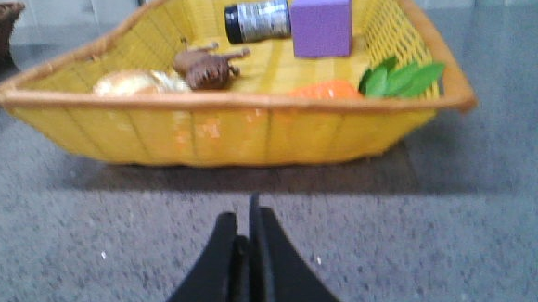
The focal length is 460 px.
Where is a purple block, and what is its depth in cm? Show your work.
Pixel: (320, 11)
Edge pixels: (291, 22), (351, 22)
Span in the image = 351 − 291 = 60 px
True span ≈ 6.2 cm
Distance = focal length × true span / span in the image = 460 × 6.2 / 60 = 47.5 cm
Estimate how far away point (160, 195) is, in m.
0.300
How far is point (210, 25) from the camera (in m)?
0.608
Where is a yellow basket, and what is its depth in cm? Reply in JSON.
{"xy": [248, 124], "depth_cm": 26.0}
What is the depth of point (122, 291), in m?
0.227
